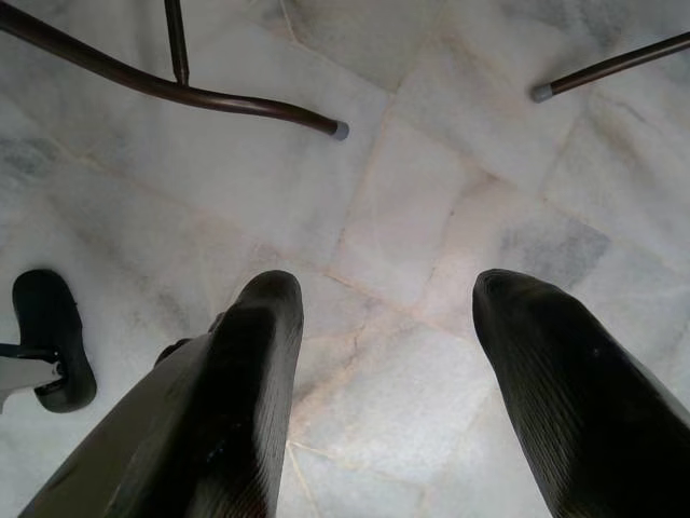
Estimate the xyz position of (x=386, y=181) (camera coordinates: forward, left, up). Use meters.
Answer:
(0.654, -0.063, 0.111)

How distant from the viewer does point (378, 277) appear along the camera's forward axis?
64.9 cm

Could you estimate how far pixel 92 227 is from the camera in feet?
1.987

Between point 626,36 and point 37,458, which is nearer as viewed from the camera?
point 37,458

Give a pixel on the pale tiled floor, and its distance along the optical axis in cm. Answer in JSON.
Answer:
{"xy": [431, 161], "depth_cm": 66.2}

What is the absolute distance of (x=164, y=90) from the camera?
0.467 metres

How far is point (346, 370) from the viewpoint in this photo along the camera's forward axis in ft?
2.106

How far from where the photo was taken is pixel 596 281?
0.689m

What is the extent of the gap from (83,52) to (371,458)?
0.611 m

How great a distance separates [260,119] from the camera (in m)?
0.635

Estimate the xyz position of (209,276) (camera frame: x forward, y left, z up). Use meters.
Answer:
(0.622, 0.193, -0.030)

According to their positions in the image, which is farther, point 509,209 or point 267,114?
point 509,209

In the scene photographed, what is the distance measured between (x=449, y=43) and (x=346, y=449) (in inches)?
25.06

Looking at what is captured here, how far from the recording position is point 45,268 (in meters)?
0.598

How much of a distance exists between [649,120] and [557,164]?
0.599 feet

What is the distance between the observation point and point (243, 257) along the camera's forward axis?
0.628m

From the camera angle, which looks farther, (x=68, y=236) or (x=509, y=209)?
(x=509, y=209)
